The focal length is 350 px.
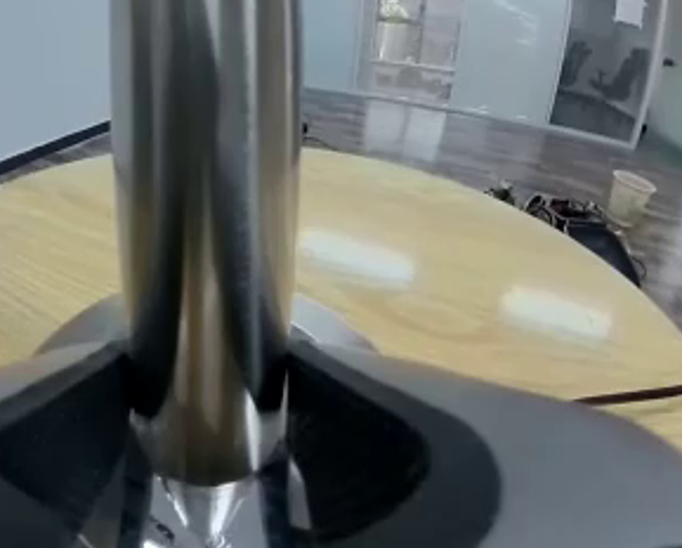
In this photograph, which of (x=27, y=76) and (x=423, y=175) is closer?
(x=423, y=175)

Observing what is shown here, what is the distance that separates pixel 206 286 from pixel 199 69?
0.130ft

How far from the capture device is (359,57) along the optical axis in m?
3.777

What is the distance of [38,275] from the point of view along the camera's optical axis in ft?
0.591

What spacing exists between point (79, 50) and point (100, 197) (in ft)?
7.859

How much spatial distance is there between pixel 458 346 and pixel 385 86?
4.305 m

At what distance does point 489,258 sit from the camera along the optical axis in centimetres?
30.8

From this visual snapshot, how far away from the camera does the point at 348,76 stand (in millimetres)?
3931

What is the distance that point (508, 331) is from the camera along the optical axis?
0.247 metres

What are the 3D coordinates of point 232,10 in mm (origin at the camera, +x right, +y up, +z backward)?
(-16, 44, -48)

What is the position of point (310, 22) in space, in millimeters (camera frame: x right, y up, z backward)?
(-166, 2901, -3599)

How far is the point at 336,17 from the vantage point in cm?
352.6

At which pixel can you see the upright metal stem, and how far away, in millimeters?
(201,1), 45 millimeters

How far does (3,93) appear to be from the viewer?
3.972ft

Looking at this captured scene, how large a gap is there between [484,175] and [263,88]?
8.742ft

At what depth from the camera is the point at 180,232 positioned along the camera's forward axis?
2.34 inches

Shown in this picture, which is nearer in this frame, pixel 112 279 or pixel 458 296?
pixel 112 279

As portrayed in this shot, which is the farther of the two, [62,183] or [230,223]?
[62,183]
